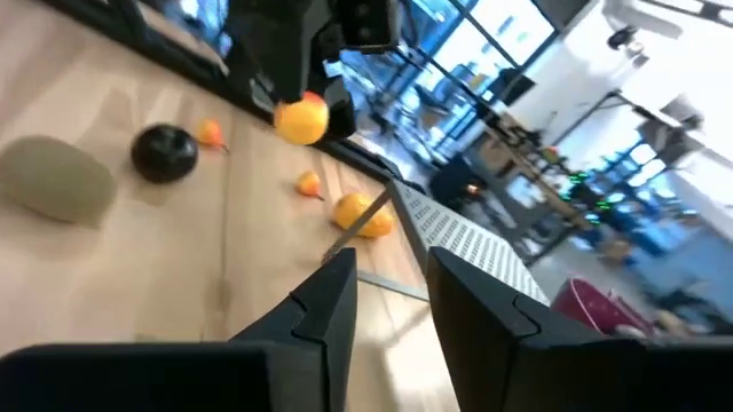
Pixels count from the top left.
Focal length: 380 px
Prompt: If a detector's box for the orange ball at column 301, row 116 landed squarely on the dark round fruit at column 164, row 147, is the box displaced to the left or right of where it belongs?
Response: Left.

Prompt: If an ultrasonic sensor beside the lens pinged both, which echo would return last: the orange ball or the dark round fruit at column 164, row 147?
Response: The dark round fruit.

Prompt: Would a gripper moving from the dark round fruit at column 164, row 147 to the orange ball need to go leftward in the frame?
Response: No.

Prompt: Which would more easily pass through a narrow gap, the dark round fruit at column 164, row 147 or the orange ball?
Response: The orange ball.

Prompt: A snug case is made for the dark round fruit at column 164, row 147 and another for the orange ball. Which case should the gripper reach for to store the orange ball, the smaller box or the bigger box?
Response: The smaller box.

